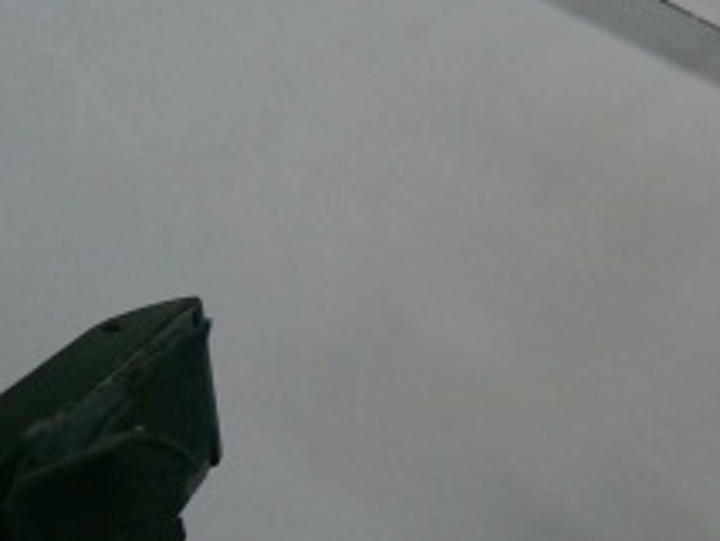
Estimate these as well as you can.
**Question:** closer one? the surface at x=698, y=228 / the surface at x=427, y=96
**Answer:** The surface at x=698, y=228 is closer to the camera.

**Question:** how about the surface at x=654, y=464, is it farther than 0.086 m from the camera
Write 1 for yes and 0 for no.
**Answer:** 1

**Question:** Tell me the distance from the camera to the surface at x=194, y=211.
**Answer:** The depth is 0.232 m.

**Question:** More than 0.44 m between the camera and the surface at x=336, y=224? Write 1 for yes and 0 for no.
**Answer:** 0

